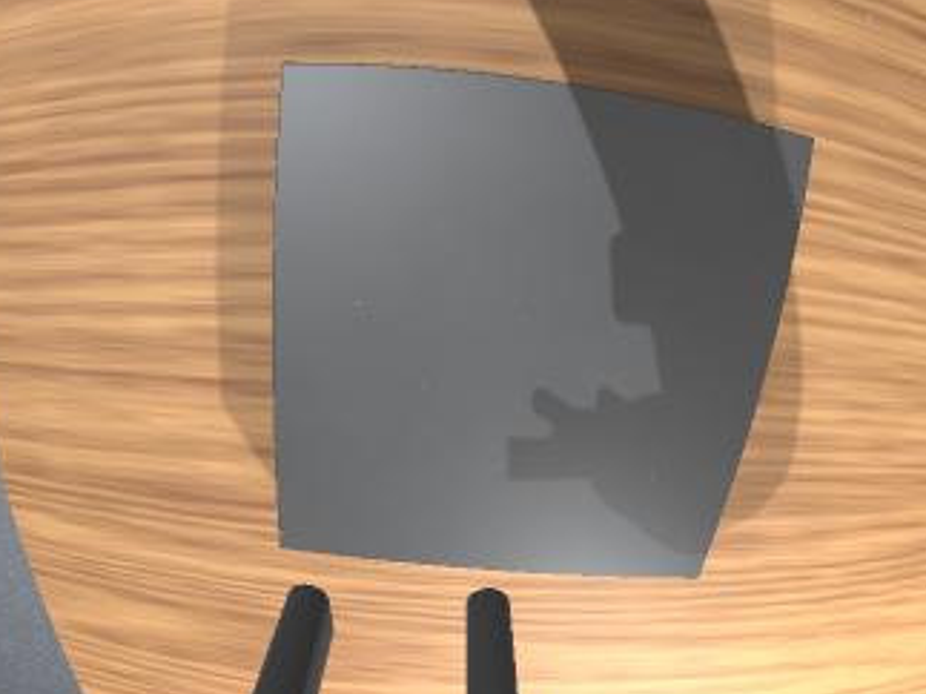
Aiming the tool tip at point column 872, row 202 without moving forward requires 0.24 m to the right and 0.06 m up.
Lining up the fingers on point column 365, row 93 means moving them 0.03 m to the left and 0.10 m up.
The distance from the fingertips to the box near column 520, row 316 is 0.19 m.
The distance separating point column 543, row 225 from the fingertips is 0.20 m.
